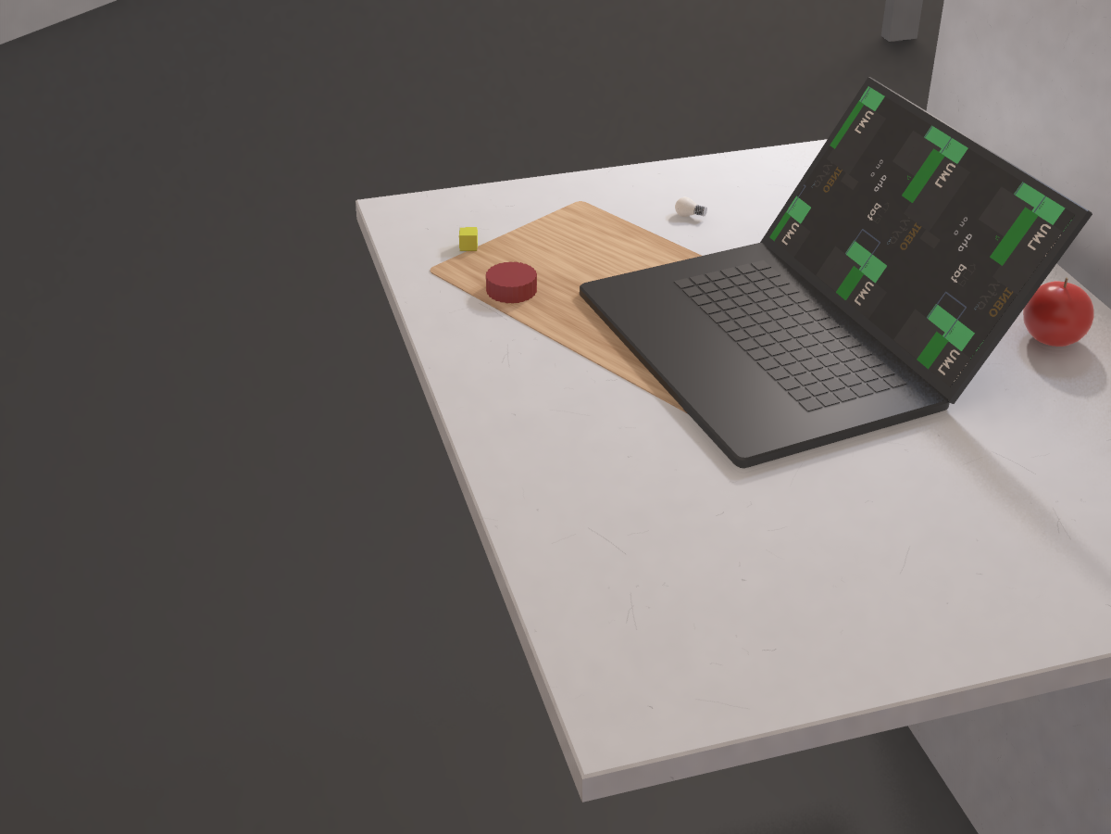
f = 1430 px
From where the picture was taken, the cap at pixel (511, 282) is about 1.5 m away.
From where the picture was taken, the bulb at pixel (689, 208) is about 1.7 m away.
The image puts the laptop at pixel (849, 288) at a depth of 1.5 m.
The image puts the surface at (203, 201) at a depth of 3.7 m.
